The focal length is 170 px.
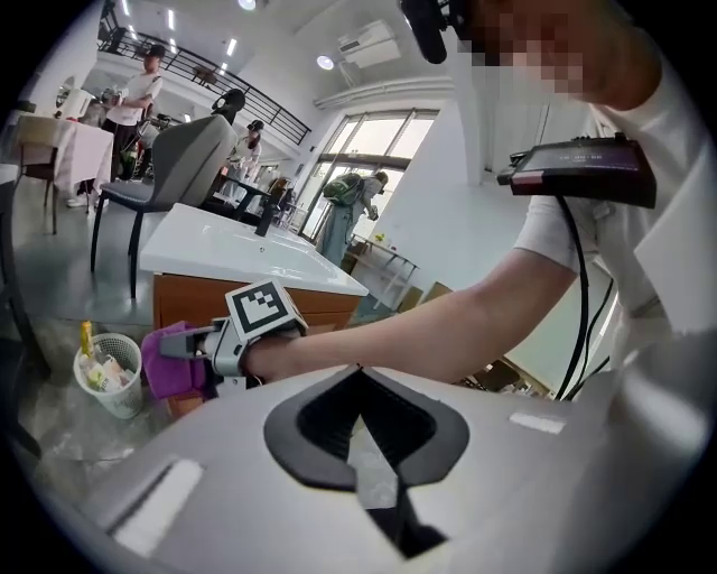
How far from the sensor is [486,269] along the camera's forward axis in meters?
2.178

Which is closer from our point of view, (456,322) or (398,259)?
(456,322)

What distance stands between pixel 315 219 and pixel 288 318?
5164mm

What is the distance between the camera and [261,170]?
202.65 inches

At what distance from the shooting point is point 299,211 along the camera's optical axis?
5.069 meters

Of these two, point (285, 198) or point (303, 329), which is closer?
point (303, 329)

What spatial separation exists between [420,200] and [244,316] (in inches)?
130.20

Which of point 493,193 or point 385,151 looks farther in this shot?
point 385,151

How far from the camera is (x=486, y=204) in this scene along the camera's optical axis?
86.36 inches

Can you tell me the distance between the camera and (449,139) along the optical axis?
8.130 feet

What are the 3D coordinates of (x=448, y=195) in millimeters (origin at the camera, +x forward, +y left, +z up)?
(2526, -1585, 1525)

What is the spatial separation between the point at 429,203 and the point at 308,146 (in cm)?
509.3

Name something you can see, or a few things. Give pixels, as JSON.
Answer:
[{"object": "grey chair", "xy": [180, 169]}]

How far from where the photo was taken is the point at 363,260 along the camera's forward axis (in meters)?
3.009

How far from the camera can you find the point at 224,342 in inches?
5.57

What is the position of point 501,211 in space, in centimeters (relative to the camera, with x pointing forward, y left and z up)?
(206.7, -227.9, 114.2)

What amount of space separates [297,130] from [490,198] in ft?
21.521

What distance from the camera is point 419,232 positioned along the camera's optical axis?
276.3 centimetres
